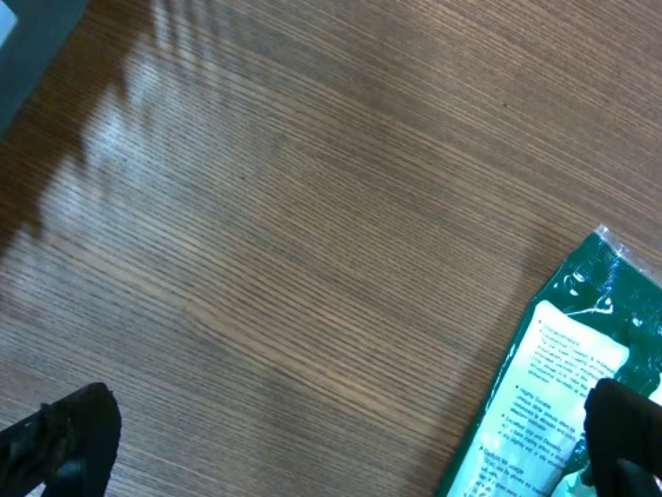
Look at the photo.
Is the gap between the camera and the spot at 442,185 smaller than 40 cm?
Yes.
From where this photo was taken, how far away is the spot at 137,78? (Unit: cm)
21.4
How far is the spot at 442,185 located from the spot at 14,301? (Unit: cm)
20.4
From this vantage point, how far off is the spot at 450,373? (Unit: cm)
21.9
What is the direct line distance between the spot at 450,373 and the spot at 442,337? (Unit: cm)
1.8
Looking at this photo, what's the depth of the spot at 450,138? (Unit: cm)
22.7
